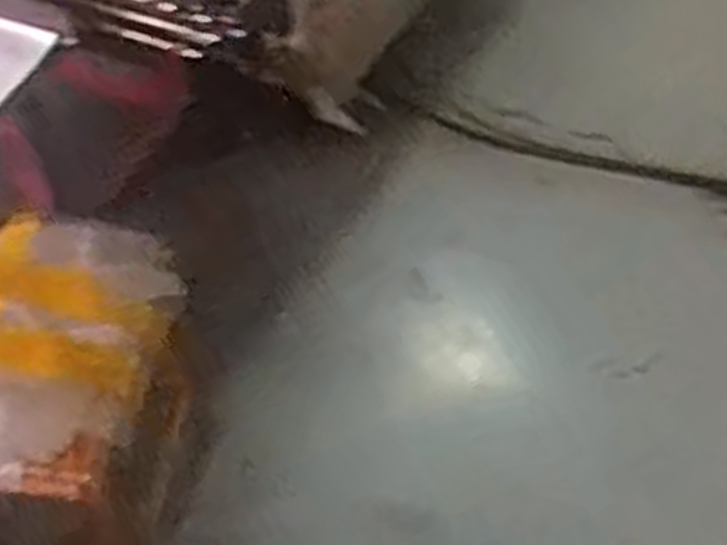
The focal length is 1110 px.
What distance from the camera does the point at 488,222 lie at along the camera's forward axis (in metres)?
2.02

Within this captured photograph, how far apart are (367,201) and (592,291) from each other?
43.2 cm

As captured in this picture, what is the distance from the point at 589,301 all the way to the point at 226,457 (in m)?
0.69

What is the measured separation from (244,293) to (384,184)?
0.33 metres

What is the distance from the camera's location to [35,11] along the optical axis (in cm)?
114.0

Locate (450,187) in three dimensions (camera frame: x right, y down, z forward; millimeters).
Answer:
(160, -157, 2064)

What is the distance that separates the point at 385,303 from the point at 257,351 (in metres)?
0.25

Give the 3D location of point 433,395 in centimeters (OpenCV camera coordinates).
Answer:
(11.8, 20.8, 187.8)

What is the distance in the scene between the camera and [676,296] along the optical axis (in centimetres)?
191.8

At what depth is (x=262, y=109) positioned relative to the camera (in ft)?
6.60

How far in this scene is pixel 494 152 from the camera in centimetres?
210.0

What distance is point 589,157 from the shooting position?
2120mm

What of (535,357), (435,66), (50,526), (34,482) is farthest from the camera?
(435,66)

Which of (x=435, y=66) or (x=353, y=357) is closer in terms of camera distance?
(x=353, y=357)

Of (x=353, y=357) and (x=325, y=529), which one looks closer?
(x=325, y=529)

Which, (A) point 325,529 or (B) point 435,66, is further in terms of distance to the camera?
(B) point 435,66

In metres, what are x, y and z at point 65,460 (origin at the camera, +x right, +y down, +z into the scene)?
(-0.328, 0.207, 1.208)

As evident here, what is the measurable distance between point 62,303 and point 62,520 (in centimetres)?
37.2

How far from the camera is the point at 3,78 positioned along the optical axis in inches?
41.05

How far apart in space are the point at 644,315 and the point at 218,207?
0.77 metres

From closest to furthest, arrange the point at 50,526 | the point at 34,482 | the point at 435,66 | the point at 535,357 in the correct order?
the point at 34,482 → the point at 50,526 → the point at 535,357 → the point at 435,66

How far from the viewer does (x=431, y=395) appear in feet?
6.17

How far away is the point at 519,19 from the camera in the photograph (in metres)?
2.10
